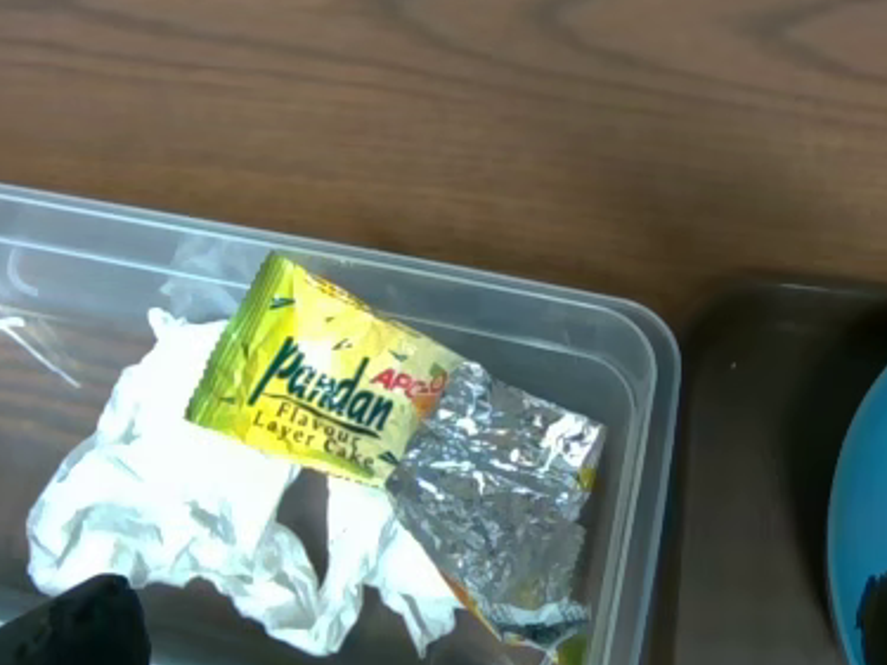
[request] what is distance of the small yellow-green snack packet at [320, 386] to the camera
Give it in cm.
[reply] 24 cm
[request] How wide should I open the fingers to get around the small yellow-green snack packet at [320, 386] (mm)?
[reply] 64 mm
